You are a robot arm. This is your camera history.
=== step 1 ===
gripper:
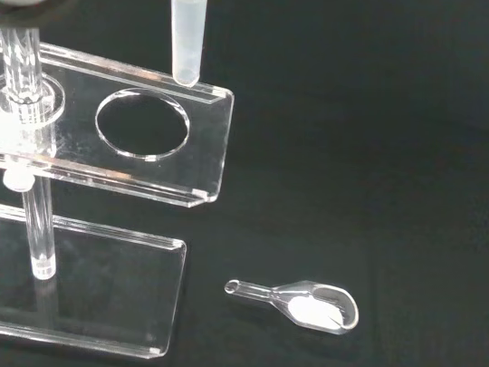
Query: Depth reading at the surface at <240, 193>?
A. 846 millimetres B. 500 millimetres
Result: B. 500 millimetres
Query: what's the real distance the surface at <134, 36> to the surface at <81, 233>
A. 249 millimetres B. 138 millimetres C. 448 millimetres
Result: A. 249 millimetres
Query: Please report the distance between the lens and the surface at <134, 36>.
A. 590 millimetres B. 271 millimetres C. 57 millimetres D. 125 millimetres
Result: A. 590 millimetres
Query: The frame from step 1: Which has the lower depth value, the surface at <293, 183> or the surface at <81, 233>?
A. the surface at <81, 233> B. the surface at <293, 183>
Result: A. the surface at <81, 233>
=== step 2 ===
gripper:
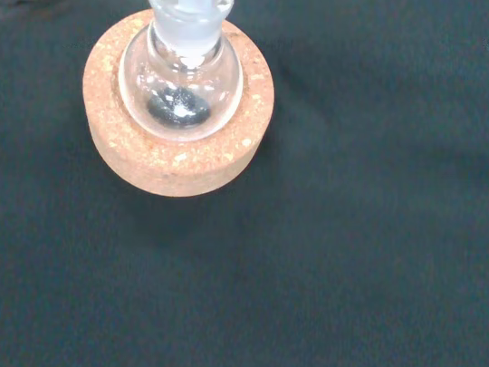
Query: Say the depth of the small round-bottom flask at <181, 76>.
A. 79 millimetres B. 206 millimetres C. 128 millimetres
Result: B. 206 millimetres
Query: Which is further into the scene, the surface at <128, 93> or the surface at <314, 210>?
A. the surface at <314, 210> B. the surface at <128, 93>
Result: A. the surface at <314, 210>
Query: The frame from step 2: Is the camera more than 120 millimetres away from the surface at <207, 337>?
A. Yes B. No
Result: A. Yes
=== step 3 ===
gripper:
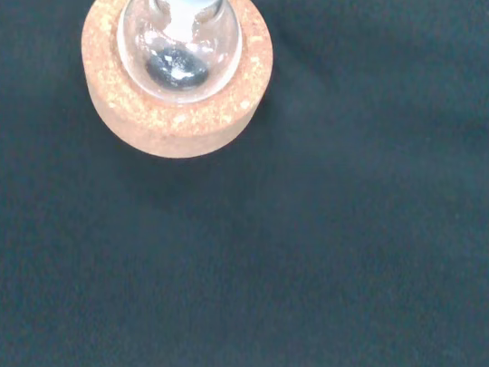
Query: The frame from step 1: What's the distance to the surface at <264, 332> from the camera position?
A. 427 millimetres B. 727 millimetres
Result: A. 427 millimetres
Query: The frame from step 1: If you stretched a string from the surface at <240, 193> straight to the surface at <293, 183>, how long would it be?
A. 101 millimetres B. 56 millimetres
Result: B. 56 millimetres
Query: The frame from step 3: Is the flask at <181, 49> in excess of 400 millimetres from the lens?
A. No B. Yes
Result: A. No
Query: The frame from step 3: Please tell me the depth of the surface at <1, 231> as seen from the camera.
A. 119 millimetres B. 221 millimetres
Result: B. 221 millimetres
